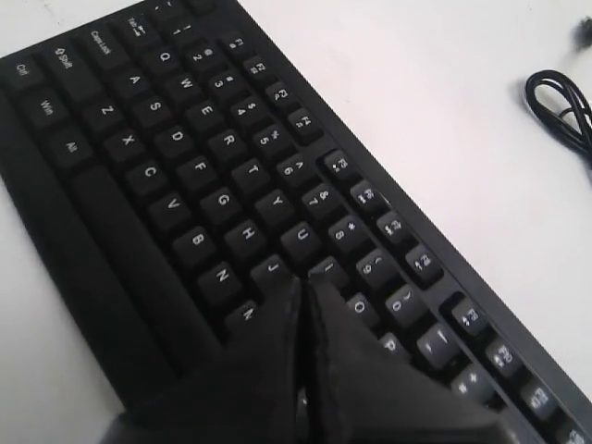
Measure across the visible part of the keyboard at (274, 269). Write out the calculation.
Actual span ≈ 14.8 cm
Opposite edges: (123, 403), (385, 172)
Apparent span = √((385 - 123)² + (403 - 172)²) = 349 px
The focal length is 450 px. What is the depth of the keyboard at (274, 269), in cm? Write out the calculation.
Depth = focal length · actual span / apparent span = 450 · 14.8 / 349 = 19.1 cm
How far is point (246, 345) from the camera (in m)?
0.08
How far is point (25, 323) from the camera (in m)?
0.19
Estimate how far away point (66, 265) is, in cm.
18.6
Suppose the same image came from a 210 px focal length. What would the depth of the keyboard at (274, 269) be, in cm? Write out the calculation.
Depth = focal length · actual span / apparent span = 210 · 14.8 / 349 = 8.9 cm
